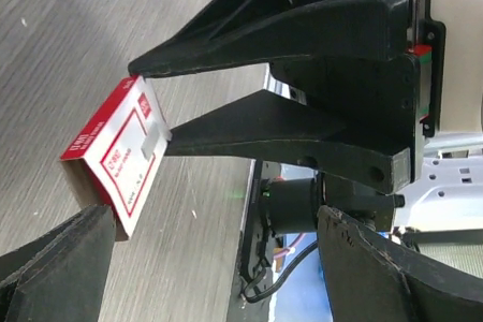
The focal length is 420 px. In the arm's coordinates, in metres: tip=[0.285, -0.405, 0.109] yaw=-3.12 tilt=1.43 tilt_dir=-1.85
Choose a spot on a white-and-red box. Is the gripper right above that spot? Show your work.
White-and-red box: pixel (111, 163)
Spot straight below the gripper: (137, 223)
Gap right in the picture ≈ -0.019 m
Gap up in the picture ≈ 0.018 m
Picture right, in the arm's axes = (cos(yaw), sin(yaw)) = (cos(-3.12), sin(-3.12)) = (-1.000, -0.022)
Picture up, in the arm's axes = (-sin(yaw), cos(yaw)) = (0.022, -1.000)
Move = gap right × picture right + gap up × picture up = -0.019 × (-1.000, -0.022) + 0.018 × (0.022, -1.000) = (0.019, -0.018) m
Target = tip + move = (0.285, -0.405) + (0.019, -0.018) = (0.304, -0.423) m
Length of the move = √(0.019² + (-0.018)²) = 0.026 m
Lined up (within 0.02 m)? 0.026 ≥ 0.02, so no
